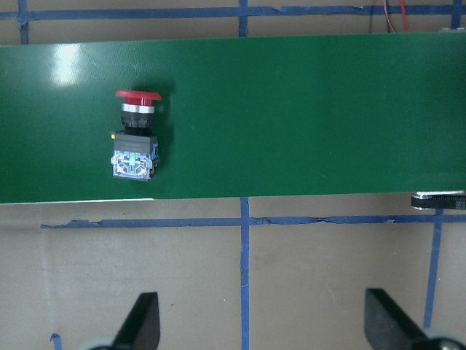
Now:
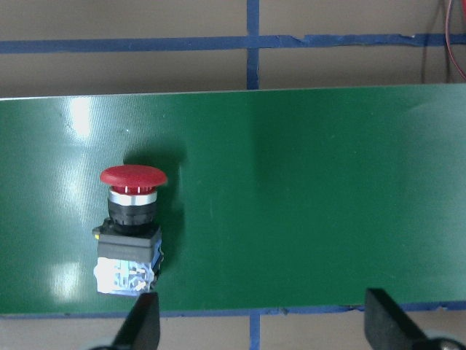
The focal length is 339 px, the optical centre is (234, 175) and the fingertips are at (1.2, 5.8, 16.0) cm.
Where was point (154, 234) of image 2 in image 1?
[153, 136]
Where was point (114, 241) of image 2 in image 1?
[125, 139]
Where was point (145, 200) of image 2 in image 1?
[146, 110]
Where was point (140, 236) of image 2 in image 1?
[143, 135]
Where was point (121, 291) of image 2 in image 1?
[129, 175]
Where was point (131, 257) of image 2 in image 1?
[137, 150]
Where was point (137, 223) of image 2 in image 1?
[141, 126]
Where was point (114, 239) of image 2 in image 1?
[125, 137]
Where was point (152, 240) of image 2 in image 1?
[151, 139]
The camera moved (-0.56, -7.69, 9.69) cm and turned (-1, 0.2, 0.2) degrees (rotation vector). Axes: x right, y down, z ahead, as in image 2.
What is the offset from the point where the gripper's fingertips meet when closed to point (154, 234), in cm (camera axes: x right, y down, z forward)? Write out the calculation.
Match in image 1: (153, 136)
Lens distortion: small
Without the rotation = (153, 136) rotated by (1, -0.2, -0.2) degrees = (151, 130)
Parallax in y = 130 − 234 = -104 px
Pixels from centre = 130 − 175 = -45 px
Depth = (focal length × move down − pixels from centre × move ahead) ÷ parallax = (339 × (-7.69) − (-45) × 9.69) ÷ (-104) = (-2606.91 − (-436.05)) ÷ (-104) = -2170.86 ÷ (-104) = 20.9 cm
Right of the camera = (x − centre x) × depth ÷ focal length = (154 − 234) × 20.9 ÷ 339 = -4.9 cm
Down from the camera = (y − centre y) × depth ÷ focal length = (234 − 175) × 20.9 ÷ 339 = 3.6 cm
Offset = (right, down, depth) − fingertips = (-4.9, 3.6, 20.9) − (1.2, 5.8, 16.0) = (-6.1, -2.2, 4.9) cm
If I closed now, would that point be between the fingertips? no
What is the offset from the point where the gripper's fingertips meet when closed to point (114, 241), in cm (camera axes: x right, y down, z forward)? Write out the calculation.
Match in image 1: (125, 139)
Lens distortion: small
Without the rotation = (125, 139) rotated by (1, -0.2, -0.2) degrees = (123, 133)
Parallax in y = 133 − 241 = -108 px
Pixels from centre = 133 − 175 = -42 px
Depth = (focal length × move down − pixels from centre × move ahead) ÷ parallax = (339 × (-7.69) − (-42) × 9.69) ÷ (-108) = (-2606.91 − (-406.98)) ÷ (-108) = -2199.93 ÷ (-108) = 20.4 cm
Right of the camera = (x − centre x) × depth ÷ focal length = (114 − 234) × 20.4 ÷ 339 = -7.2 cm
Down from the camera = (y − centre y) × depth ÷ focal length = (241 − 175) × 20.4 ÷ 339 = 4.0 cm
Offset = (right, down, depth) − fingertips = (-7.2, 4.0, 20.4) − (1.2, 5.8, 16.0) = (-8.4, -1.8, 4.4) cm
If I closed now, would that point be between the fingertips? no
